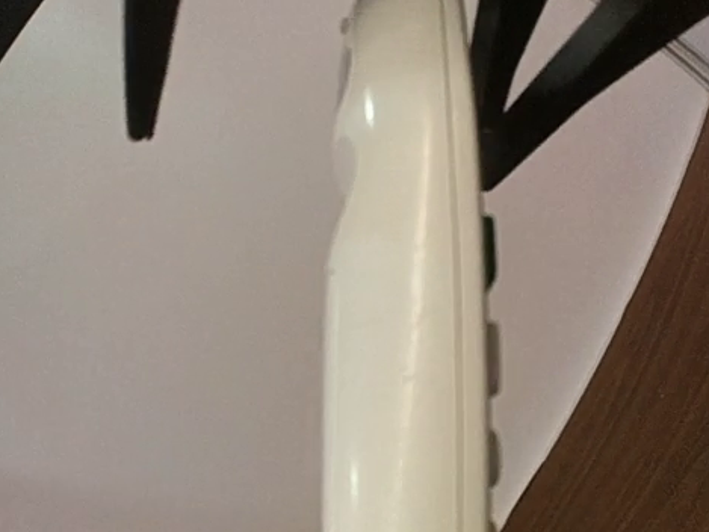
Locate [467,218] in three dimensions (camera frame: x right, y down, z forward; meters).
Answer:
(0.013, -0.006, 0.057)

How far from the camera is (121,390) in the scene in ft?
1.921

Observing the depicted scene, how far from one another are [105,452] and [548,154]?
27.20 inches

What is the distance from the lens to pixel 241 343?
0.594 m

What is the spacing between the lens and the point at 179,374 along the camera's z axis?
1.933ft

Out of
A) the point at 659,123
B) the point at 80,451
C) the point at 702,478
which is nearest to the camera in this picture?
the point at 702,478

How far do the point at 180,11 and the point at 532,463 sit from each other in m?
0.768

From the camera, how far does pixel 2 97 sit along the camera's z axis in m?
0.618

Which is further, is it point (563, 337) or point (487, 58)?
point (563, 337)

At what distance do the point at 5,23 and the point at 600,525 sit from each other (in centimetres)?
264.4

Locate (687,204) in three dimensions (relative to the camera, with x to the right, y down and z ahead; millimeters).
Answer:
(409, -84, 535)

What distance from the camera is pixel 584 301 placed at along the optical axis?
0.594 metres

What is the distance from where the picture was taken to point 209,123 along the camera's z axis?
0.619m

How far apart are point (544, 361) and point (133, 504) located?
56.0cm

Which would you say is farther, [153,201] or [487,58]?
[153,201]

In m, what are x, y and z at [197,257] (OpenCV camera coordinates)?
(-0.192, -0.012, 0.603)

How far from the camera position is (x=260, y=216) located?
60.9 centimetres

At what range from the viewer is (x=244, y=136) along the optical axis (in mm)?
618

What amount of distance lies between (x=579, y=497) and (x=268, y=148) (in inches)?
20.89

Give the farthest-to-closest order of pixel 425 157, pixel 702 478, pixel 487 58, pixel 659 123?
pixel 659 123 > pixel 702 478 > pixel 487 58 > pixel 425 157

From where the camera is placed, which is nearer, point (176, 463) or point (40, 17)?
point (176, 463)

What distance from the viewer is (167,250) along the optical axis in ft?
1.979

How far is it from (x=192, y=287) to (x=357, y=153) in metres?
0.573
